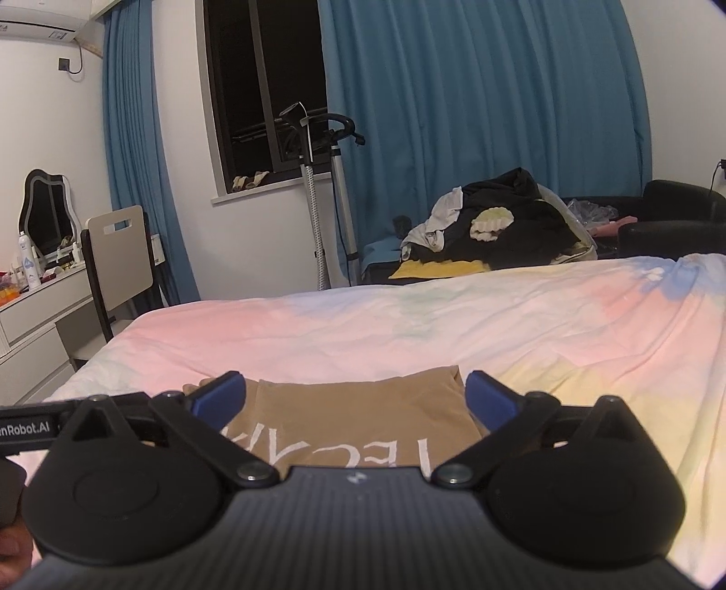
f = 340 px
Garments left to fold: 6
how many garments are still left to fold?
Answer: There are 6 garments left to fold.
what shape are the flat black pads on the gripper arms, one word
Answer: Round
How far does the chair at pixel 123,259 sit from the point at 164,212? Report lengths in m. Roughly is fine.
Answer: About 0.7 m
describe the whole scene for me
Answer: A black two-fingered gripper with blue pads is over a bed with a pastel multicolored cover, and a brown cloth with white lettering lies in front of it. Behind the bed are blue curtains, a dark window, a garment-steamer-like stand and a pile of clothes. A white dressing table with a mirror and a chair are on the left.
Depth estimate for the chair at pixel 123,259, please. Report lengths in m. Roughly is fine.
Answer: About 1.0 m
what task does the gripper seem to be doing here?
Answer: Handling or folding a brown garment
